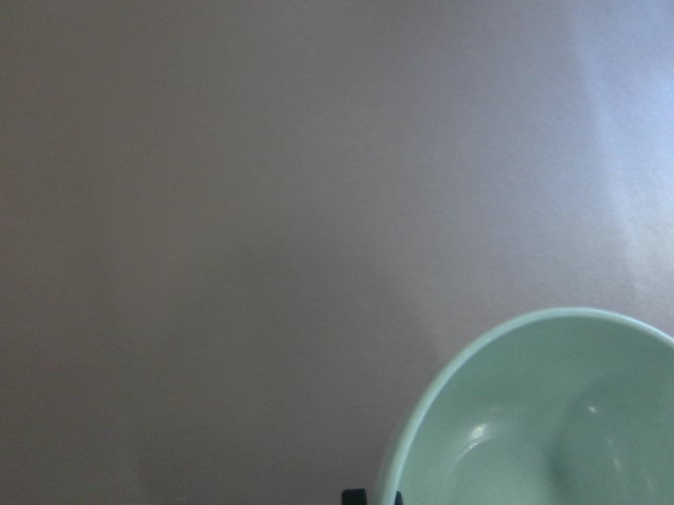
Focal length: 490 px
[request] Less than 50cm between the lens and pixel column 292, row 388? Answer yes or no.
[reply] yes
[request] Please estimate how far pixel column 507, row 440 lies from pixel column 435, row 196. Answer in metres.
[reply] 0.119m
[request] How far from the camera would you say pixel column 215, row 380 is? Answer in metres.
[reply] 0.193m
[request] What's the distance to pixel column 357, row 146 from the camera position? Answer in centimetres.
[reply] 23.6cm
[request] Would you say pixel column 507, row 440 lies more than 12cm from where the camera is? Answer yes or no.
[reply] yes
